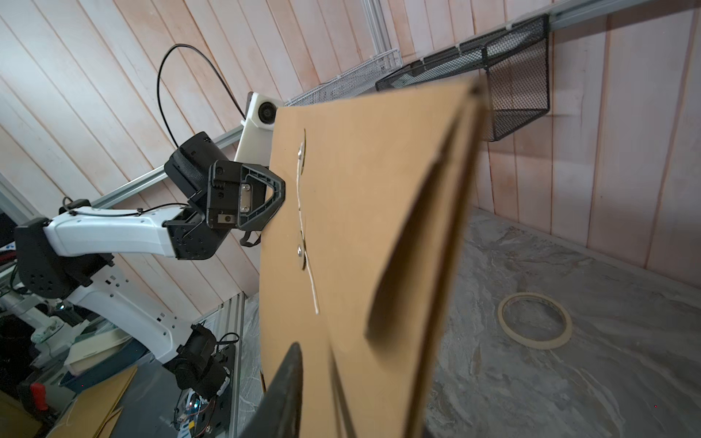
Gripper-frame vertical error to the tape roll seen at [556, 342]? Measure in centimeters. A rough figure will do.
Down by 22 cm

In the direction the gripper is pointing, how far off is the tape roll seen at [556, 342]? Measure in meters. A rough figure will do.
0.18 m

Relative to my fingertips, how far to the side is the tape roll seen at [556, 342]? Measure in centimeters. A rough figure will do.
Right by 32 cm

